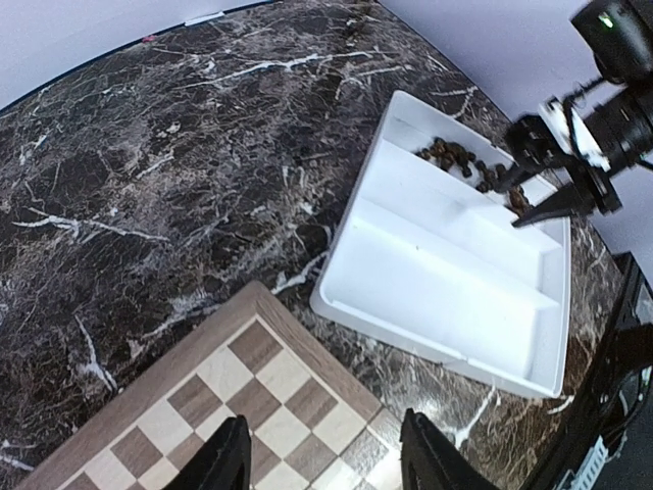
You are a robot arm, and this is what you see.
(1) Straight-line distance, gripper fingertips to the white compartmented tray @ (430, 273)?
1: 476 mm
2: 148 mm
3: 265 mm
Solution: 3
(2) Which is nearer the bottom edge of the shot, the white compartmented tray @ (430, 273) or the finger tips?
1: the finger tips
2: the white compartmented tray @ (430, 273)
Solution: 1
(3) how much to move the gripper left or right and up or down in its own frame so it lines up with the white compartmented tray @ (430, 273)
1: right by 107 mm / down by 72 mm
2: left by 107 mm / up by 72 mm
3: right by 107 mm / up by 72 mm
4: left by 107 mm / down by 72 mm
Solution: 1
